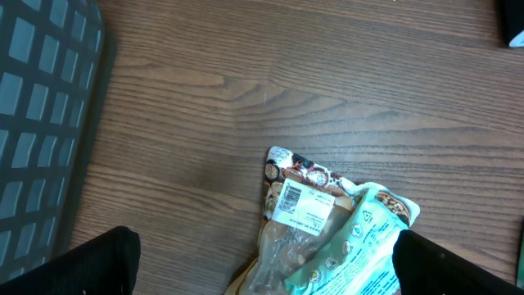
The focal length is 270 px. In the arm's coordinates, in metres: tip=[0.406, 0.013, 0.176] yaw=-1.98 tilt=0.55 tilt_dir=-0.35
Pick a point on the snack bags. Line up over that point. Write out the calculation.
Snack bags: pixel (328, 238)
Spot straight below the gripper: (268, 200)
Offset right in the picture ≈ 0.055 m
Offset up in the picture ≈ -0.033 m
Picture right, in the arm's axes = (cos(yaw), sin(yaw)) = (cos(-1.98), sin(-1.98)) = (-0.398, -0.917)
Picture up, in the arm's axes = (-sin(yaw), cos(yaw)) = (0.917, -0.398)
Move = offset right * picture right + offset up * picture up = 0.055 * (-0.398, -0.917) + (-0.033) * (0.917, -0.398) = (-0.052, -0.037) m
Goal = tip + move = (0.406, 0.013) + (-0.052, -0.037) = (0.354, -0.024) m
Length of the move = sqrt((-0.052)^2 + (-0.037)^2) = 0.064 m
Already lined up (within 0.02 m)? 0.064 >= 0.02, so no
